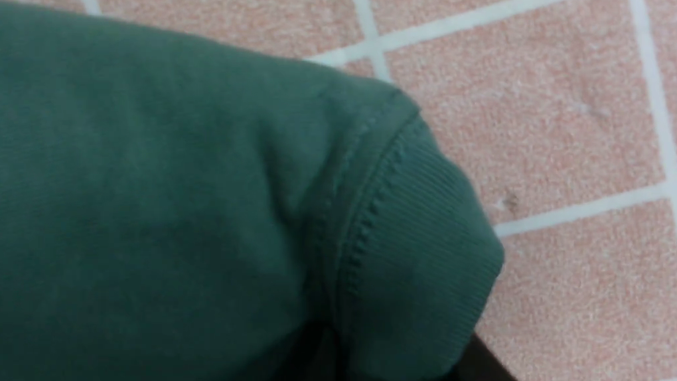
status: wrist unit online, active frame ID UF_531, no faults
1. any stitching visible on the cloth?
Yes, along a seam.
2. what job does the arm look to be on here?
Probably handling a garment or cloth.
3. Which is closest to the camera between the spot at pixel (595,293) and the ribbed cuff seen at (419,273)?
the ribbed cuff seen at (419,273)
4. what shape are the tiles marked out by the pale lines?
They look four-sided, with straight edges.
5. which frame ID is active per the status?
UF_531
